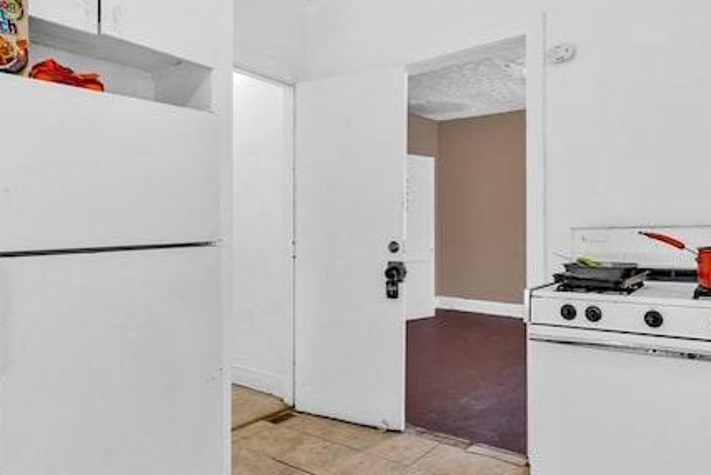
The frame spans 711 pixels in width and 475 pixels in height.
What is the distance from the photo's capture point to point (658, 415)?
1475 mm

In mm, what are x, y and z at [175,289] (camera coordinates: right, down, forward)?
(-630, 175, 1884)

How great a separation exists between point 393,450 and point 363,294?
861 millimetres

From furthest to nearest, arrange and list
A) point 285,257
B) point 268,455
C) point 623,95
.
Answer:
1. point 285,257
2. point 268,455
3. point 623,95

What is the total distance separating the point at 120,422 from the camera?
175 cm

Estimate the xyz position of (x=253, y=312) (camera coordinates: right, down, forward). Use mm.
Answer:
(-740, 543, 3910)

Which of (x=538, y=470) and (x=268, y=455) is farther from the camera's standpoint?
(x=268, y=455)

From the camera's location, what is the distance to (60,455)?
161cm

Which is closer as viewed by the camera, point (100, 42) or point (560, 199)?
point (100, 42)

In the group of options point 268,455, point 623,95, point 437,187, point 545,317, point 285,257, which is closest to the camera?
point 545,317

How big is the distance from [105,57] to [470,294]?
5311 mm

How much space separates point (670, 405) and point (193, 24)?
2.25 meters

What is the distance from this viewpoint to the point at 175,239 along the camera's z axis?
189cm

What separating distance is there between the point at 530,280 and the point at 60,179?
1985mm

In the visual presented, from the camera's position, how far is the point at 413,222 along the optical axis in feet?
20.3

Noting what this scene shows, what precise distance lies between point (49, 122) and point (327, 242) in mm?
1876

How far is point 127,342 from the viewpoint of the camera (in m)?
1.76

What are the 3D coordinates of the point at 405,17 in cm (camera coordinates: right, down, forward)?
(31, -134, 291)

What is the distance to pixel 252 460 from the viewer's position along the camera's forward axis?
274 centimetres

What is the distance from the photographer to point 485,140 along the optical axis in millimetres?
6364

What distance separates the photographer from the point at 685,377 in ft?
4.68

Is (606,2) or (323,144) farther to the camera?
(323,144)

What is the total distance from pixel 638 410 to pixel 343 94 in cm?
233
